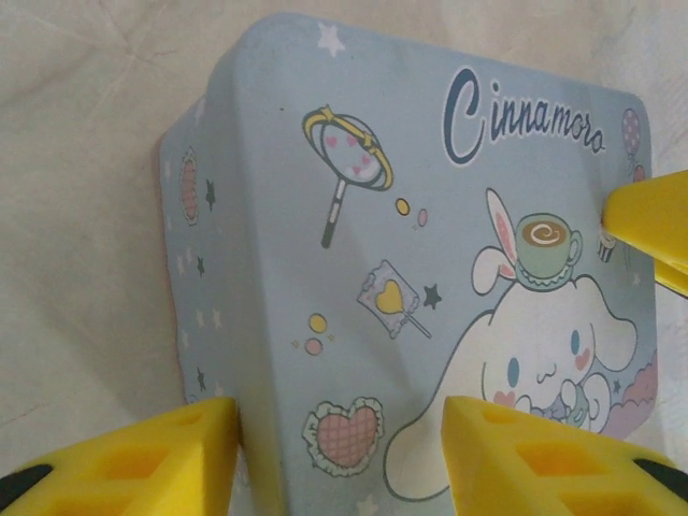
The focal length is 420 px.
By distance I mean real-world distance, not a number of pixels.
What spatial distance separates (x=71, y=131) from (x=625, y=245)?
18.7 cm

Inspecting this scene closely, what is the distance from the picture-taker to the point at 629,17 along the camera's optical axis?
33.3 cm

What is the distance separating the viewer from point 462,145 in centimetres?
9.9

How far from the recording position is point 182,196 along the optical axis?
0.351 feet

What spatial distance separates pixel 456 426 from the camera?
0.084m

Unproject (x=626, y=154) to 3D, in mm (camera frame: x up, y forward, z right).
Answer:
(39, 153, 106)

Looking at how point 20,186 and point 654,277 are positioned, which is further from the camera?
point 654,277

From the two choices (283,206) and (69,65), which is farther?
(69,65)

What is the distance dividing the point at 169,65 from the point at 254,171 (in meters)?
0.088

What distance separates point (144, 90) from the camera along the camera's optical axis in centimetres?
12.9

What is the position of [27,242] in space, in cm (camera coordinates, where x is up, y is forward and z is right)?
(0.5, 11.2, -8.4)

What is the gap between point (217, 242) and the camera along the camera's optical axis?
3.44 inches

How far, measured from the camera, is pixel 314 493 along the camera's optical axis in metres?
0.077

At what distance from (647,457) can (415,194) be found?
60 mm

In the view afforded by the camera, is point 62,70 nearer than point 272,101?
No

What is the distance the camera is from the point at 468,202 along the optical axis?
101mm

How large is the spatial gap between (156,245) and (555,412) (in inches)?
5.28
